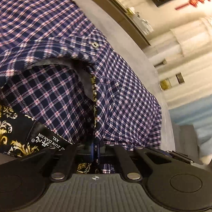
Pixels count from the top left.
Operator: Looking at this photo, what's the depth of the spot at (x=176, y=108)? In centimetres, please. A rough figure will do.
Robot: The camera is separated from the spot at (x=176, y=108) by 176 centimetres.
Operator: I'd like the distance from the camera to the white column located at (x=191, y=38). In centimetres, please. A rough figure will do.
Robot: The distance between the lens and the white column located at (x=191, y=38) is 136 centimetres.
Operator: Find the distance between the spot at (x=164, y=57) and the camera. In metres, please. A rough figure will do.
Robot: Looking through the camera, the spot at (x=164, y=57) is about 1.76 metres away.
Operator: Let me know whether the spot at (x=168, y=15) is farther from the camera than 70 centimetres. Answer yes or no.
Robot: yes
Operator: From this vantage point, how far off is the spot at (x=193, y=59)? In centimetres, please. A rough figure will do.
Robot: Relative to the camera, the spot at (x=193, y=59) sits at a depth of 160 centimetres.
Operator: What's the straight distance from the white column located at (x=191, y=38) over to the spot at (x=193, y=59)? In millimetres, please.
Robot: Taking depth into account, the white column located at (x=191, y=38) and the spot at (x=193, y=59) are 362 millimetres apart.
